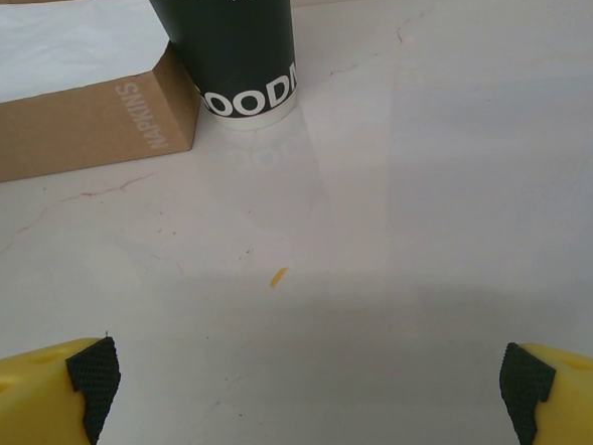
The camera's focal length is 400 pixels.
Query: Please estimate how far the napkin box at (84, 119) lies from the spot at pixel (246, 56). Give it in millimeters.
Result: 105 mm
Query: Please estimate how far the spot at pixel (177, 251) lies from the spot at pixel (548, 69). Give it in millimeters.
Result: 260 mm
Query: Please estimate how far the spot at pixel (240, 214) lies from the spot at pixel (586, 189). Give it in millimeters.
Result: 177 mm
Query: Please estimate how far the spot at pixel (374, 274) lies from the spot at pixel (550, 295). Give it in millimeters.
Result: 73 mm
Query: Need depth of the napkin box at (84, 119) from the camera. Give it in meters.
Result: 0.24 m
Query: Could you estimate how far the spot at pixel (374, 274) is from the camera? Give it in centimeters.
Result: 18 cm
